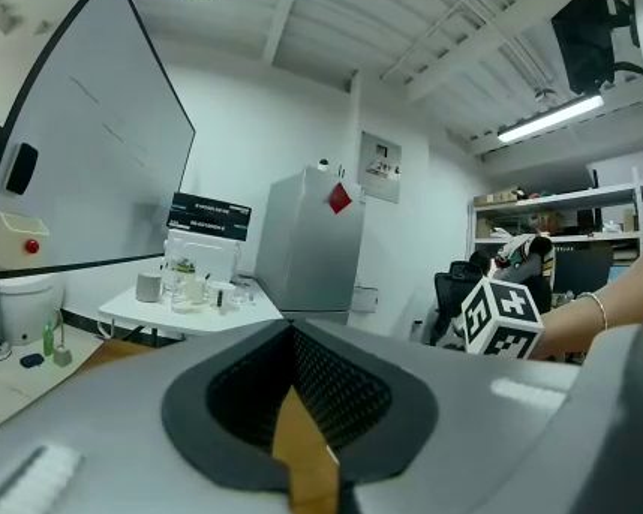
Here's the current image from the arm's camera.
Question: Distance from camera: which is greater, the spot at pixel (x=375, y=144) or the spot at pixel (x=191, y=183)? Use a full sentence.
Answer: Depth comparison of the spot at pixel (x=375, y=144) and the spot at pixel (x=191, y=183): the farther is the spot at pixel (x=375, y=144).

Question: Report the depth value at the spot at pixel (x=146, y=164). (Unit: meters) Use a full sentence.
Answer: From the viewpoint of this photo, the spot at pixel (x=146, y=164) is 0.79 m away.

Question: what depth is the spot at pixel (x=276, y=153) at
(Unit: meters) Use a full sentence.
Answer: The spot at pixel (x=276, y=153) appears at a camera distance of 1.77 m.

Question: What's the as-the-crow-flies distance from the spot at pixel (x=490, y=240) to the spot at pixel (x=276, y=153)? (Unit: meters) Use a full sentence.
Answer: As the crow flies, the spot at pixel (x=490, y=240) to the spot at pixel (x=276, y=153) is 2.70 m.

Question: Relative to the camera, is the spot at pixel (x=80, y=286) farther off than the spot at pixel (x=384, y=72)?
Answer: no

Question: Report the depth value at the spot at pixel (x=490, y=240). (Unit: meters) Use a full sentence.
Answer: The picture puts the spot at pixel (x=490, y=240) at a depth of 2.55 m.

